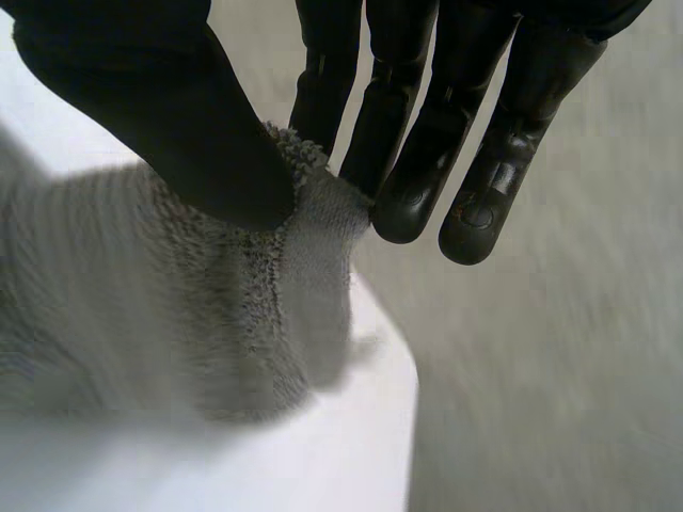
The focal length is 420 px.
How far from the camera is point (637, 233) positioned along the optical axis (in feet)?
1.740

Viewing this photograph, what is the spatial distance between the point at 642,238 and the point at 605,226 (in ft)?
0.154

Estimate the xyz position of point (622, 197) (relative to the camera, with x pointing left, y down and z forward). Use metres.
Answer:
(-0.358, -0.069, 0.524)

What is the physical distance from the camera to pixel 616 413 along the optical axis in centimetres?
61.0

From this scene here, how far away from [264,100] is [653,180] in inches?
20.10

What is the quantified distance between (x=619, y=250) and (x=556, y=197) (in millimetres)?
107

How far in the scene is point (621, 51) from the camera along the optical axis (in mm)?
476

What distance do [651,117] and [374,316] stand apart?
420 mm

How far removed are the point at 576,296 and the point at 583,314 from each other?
0.095ft

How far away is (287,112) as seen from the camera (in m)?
0.586

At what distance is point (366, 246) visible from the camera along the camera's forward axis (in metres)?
0.620

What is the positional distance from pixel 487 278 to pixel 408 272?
0.364 ft

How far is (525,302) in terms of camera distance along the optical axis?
0.592 meters

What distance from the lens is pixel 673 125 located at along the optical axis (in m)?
0.486

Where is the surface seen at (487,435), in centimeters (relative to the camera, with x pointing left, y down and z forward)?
(-24.0, 29.4, 67.1)

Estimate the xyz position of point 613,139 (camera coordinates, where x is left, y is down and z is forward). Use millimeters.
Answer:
(-335, -138, 506)

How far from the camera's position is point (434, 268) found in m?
0.607

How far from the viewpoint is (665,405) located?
59.0cm
